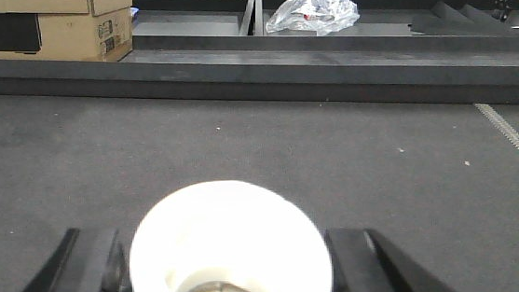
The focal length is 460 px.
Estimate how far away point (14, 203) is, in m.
0.64
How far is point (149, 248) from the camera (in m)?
0.10
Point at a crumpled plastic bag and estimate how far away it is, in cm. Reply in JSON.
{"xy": [313, 13], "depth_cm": 149.1}
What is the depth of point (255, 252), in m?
0.12
